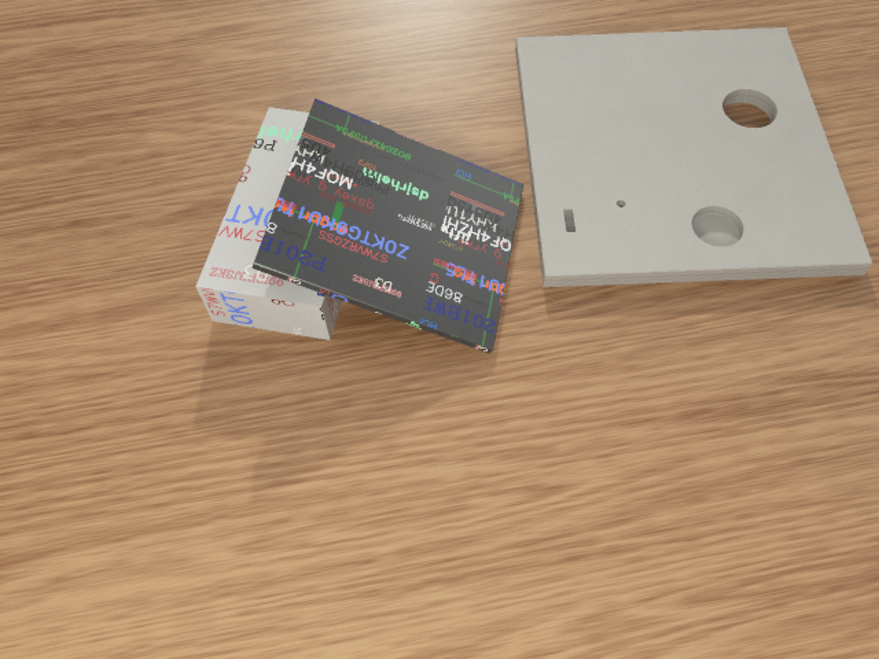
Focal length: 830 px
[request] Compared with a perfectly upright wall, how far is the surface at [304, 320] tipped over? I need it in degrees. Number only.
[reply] 0
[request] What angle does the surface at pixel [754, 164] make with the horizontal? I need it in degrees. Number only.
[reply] 0
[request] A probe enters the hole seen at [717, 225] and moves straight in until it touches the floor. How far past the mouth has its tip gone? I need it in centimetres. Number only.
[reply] 0.7
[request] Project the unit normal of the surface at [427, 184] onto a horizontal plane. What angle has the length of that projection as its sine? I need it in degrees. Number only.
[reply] 22
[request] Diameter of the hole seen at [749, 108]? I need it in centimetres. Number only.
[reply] 3.1
